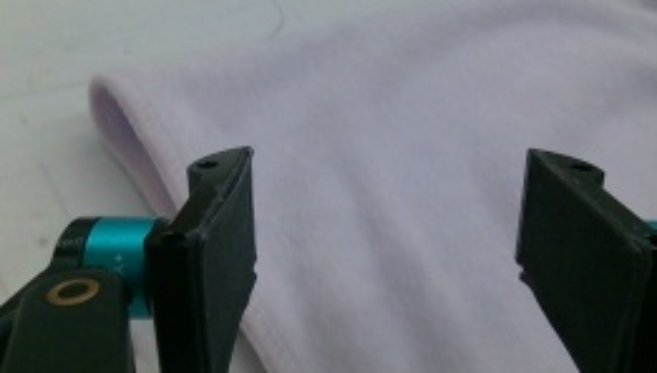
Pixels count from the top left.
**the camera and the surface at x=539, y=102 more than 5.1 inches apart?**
Yes.

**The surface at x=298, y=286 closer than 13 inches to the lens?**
Yes.

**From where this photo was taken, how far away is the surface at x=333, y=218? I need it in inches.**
It's 6.6 inches away.

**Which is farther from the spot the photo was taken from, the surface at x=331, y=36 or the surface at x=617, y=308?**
The surface at x=331, y=36 sits farther back.

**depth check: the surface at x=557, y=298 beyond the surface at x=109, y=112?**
No.

